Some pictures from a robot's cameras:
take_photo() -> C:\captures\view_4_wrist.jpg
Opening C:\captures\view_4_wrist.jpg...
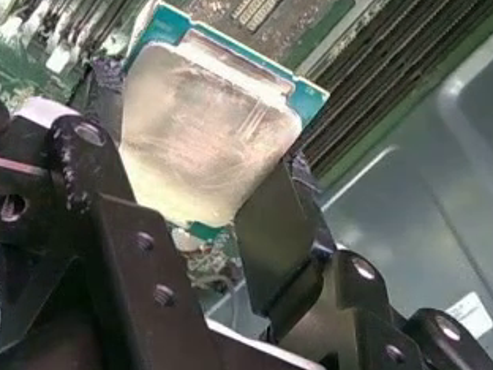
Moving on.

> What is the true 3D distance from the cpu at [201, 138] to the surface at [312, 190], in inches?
1.1 in.
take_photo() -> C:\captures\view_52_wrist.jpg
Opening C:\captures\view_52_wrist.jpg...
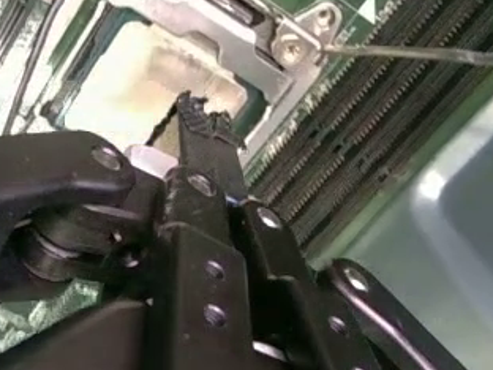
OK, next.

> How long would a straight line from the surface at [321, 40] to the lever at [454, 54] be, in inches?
1.6 in.
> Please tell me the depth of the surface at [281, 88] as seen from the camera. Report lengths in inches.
7.4 in.
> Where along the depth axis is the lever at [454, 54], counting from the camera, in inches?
7.7 in.
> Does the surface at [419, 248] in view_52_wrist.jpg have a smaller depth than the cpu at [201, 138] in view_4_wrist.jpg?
No.
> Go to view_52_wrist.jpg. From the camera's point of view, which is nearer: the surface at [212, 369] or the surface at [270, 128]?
The surface at [212, 369].
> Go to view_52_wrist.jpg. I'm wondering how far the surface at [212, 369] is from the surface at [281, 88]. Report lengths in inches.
5.0 in.
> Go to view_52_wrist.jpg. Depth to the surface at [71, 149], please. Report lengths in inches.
4.2 in.
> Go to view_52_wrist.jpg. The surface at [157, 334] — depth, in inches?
3.1 in.
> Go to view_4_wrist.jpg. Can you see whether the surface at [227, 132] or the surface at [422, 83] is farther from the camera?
The surface at [422, 83].
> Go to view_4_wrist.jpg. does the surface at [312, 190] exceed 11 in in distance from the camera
No.
